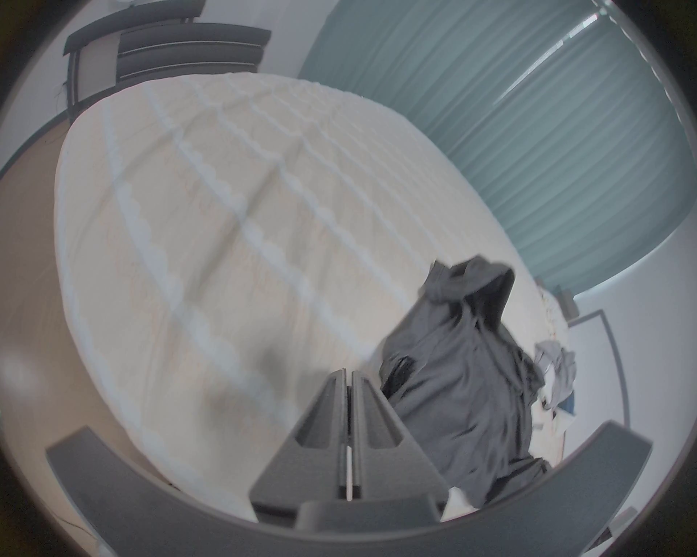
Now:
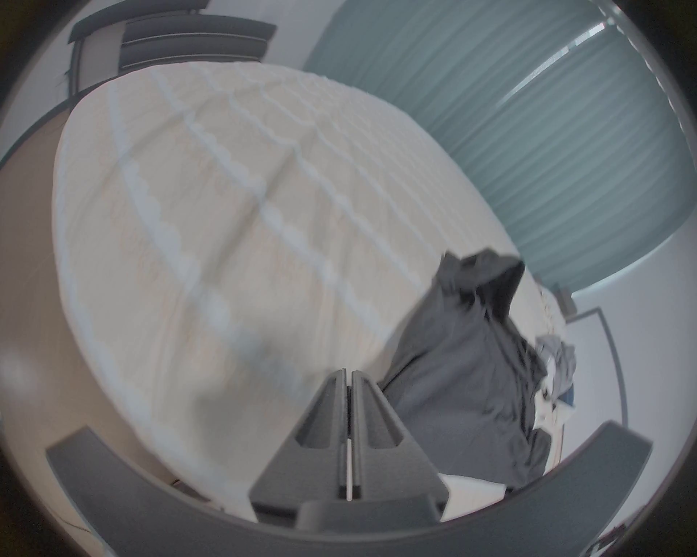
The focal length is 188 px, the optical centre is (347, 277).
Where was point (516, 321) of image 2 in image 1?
[512, 329]
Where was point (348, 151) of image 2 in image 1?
[335, 161]
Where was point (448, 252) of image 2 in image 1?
[437, 261]
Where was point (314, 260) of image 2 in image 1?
[291, 277]
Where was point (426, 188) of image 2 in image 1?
[418, 194]
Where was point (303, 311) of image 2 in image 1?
[278, 327]
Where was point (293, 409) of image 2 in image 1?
[267, 419]
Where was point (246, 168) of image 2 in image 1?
[228, 186]
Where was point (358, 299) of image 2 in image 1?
[335, 314]
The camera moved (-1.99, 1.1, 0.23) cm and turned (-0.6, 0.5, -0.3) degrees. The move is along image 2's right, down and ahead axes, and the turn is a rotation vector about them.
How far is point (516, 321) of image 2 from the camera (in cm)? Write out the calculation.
In image 1: (512, 329)
Lens distortion: too large to triangulate
Depth by eye ≈ 37.3 cm
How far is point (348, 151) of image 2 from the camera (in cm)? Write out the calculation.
In image 1: (335, 161)
Lens distortion: too large to triangulate
Depth by eye ≈ 24.4 cm
